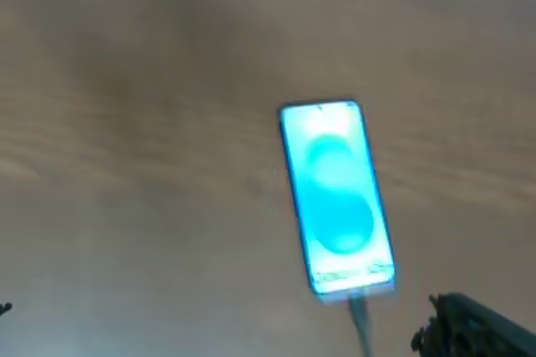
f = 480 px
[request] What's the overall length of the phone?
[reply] About 6.4 inches.
